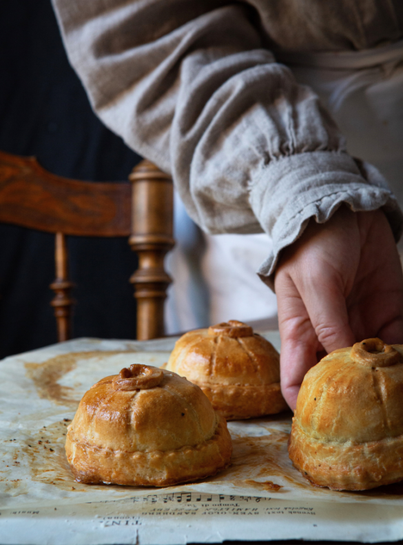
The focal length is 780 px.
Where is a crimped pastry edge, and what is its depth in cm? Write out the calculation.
Location: (149, 462)
Endpoints: (71, 468), (229, 457)
Span in pixels = sqrt((229 - 71)**2 + (468 - 457)**2) = 158 px
Real span ~ 9.9 cm
Distance = focal length * real span / span in pixels = 780 * 9.9 / 158 = 48.9 cm
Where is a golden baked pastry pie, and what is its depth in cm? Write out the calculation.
Location: (147, 430)
Endpoints: (68, 430), (228, 432)
Span in pixels = sqrt((228 - 68)**2 + (432 - 430)**2) = 160 px
Real span ~ 10.1 cm
Distance = focal length * real span / span in pixels = 780 * 10.1 / 160 = 49.2 cm
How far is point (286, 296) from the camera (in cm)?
57.1
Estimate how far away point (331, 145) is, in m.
0.616
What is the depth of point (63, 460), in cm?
52.0
